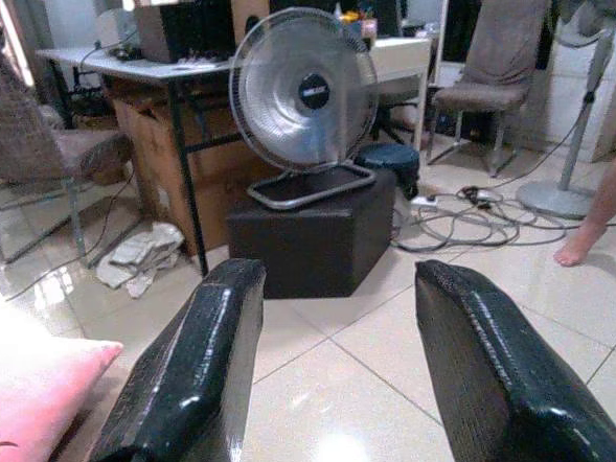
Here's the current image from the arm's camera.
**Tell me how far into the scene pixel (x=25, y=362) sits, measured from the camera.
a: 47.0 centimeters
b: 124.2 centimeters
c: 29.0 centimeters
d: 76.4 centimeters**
a

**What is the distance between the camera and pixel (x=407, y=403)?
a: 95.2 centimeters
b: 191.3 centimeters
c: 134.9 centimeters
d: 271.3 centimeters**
a

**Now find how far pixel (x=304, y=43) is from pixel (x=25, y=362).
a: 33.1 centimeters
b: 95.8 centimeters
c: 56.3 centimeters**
b

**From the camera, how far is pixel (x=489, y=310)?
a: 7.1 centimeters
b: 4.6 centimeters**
a

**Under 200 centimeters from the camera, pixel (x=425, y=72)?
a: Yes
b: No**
a

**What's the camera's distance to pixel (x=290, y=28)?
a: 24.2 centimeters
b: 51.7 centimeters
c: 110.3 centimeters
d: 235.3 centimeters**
c

